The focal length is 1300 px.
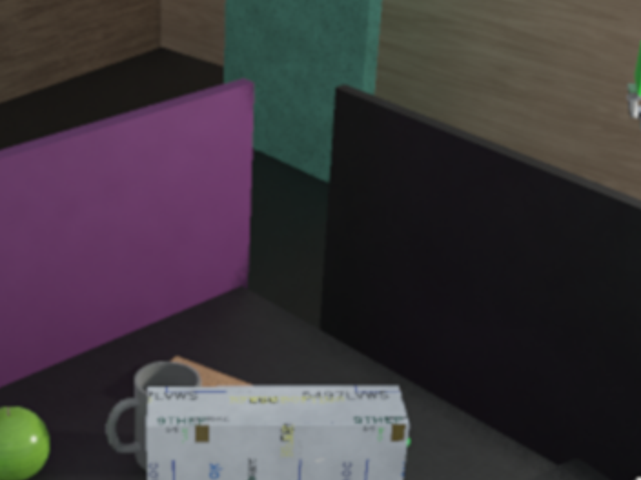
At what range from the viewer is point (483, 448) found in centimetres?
150.5

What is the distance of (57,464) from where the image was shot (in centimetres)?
142.7

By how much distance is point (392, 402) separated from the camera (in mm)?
1042

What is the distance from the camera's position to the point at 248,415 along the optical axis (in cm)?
101.4

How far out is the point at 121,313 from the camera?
165.9cm

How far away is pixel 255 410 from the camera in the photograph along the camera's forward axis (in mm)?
1021

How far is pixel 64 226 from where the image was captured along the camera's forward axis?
153.7cm
